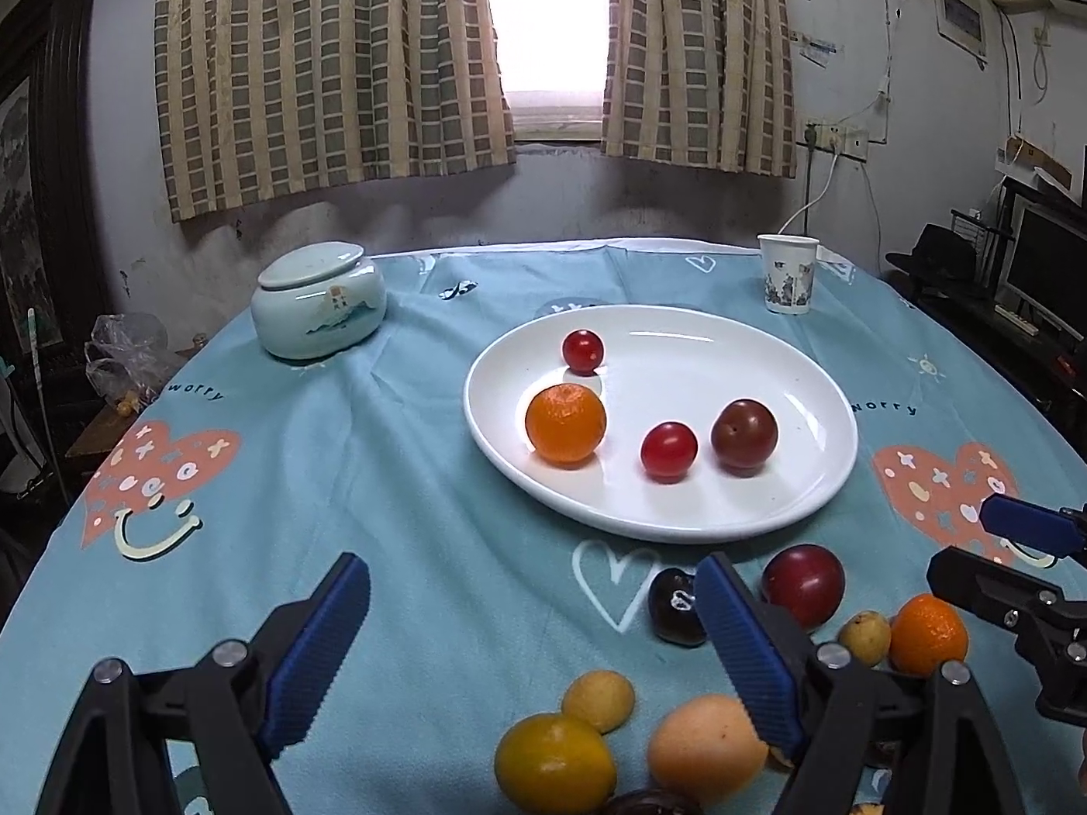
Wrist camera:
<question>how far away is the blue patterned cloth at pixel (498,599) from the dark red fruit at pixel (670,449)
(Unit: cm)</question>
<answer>11.7 cm</answer>
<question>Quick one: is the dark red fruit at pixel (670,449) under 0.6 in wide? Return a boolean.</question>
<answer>False</answer>
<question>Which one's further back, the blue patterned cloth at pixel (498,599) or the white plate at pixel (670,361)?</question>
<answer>The white plate</answer>
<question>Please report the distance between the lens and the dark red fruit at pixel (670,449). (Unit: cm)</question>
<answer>24.5 cm</answer>
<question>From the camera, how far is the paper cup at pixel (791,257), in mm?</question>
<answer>425 mm</answer>
